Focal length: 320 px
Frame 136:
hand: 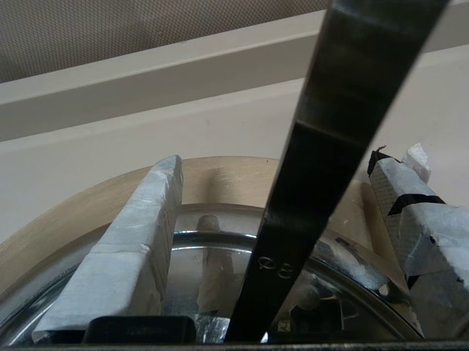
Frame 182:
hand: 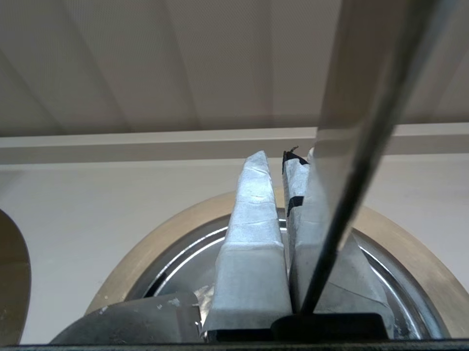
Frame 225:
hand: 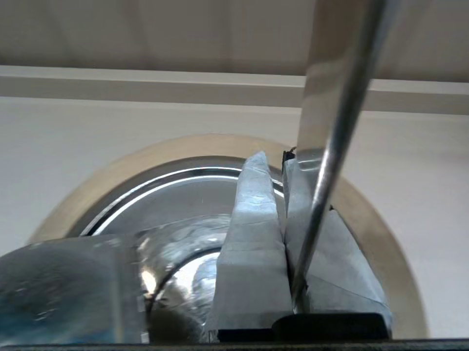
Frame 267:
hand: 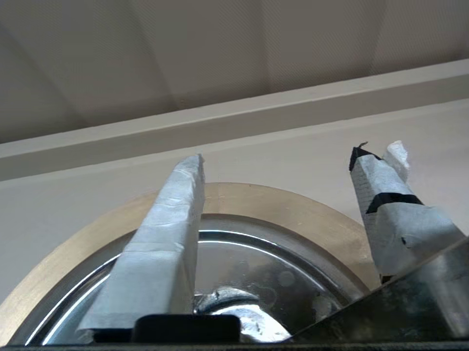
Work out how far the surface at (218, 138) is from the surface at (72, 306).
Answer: Around 14.7 centimetres.
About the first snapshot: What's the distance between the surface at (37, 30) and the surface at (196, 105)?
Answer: Around 7.9 centimetres.
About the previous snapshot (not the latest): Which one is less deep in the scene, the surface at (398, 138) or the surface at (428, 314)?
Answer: The surface at (428, 314).
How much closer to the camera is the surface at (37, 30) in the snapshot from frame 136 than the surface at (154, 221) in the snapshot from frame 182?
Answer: 13.1 centimetres.
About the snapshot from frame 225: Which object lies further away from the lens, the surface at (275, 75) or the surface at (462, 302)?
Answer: The surface at (275, 75).
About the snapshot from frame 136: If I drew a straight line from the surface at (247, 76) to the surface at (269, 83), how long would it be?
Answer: Around 1.3 centimetres.
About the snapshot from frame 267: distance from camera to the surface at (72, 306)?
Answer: Around 20.0 centimetres.
